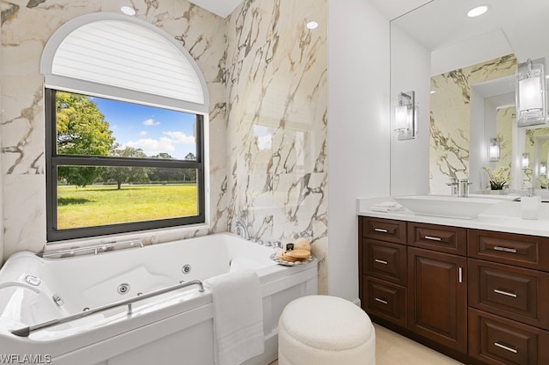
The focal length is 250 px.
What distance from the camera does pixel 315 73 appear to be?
2033mm

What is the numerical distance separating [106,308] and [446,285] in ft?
6.52

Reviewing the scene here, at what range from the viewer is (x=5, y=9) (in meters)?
1.87

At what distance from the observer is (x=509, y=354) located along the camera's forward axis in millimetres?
1448

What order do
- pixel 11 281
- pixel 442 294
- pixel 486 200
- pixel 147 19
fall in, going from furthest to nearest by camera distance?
pixel 147 19 > pixel 486 200 > pixel 442 294 > pixel 11 281

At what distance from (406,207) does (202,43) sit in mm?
2720

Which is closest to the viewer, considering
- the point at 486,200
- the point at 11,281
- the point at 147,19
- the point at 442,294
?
the point at 11,281

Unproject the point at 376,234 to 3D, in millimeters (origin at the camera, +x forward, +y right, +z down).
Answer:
(2098, 834, 426)

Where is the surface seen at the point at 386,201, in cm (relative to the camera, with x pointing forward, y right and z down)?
(238, 104, 18)

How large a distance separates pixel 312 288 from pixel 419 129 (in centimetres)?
180

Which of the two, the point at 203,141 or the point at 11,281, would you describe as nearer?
the point at 11,281

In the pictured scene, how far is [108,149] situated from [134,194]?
493mm

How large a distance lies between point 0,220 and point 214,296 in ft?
5.46

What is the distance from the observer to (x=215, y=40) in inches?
117

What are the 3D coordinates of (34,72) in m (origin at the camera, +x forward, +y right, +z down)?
(1.95, -1.86, -0.85)

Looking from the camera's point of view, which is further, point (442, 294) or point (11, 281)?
point (442, 294)

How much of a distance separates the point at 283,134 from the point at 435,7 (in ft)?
5.60

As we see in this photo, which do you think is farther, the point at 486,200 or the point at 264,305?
the point at 486,200

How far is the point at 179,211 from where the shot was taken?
113 inches

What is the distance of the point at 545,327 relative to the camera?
134 cm

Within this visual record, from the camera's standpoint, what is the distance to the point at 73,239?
2.19 meters

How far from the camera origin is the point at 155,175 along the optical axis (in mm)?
2687

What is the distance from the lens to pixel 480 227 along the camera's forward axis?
61.0 inches
